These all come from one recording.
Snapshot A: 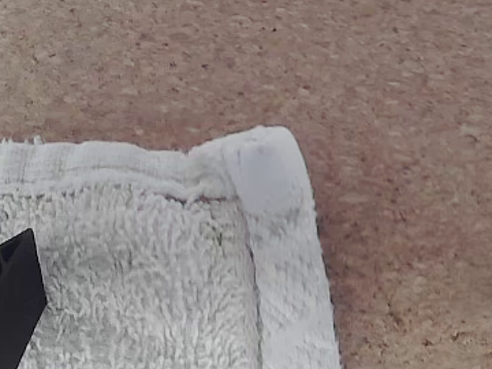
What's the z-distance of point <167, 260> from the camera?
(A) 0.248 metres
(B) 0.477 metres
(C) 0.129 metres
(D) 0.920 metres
(C)
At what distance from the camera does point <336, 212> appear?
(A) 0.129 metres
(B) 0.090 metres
(A)
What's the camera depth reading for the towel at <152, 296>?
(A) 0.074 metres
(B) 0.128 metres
(B)
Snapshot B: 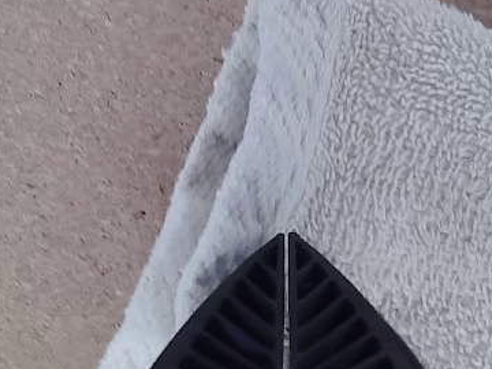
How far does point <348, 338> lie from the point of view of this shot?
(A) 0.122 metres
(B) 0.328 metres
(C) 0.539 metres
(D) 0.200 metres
(A)
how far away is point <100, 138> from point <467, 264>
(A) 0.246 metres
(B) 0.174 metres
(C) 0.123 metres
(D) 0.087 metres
(D)
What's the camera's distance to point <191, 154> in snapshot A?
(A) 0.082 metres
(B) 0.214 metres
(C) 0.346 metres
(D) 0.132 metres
(D)
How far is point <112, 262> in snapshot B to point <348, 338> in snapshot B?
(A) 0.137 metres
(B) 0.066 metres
(B)
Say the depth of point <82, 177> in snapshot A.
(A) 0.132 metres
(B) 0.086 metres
(A)
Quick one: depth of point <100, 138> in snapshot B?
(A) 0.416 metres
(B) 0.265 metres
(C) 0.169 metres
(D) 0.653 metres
(C)
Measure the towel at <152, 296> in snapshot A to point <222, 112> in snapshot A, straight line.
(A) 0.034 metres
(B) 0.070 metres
(A)
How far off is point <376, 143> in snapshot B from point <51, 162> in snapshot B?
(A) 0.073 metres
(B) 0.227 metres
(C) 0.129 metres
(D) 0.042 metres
(A)
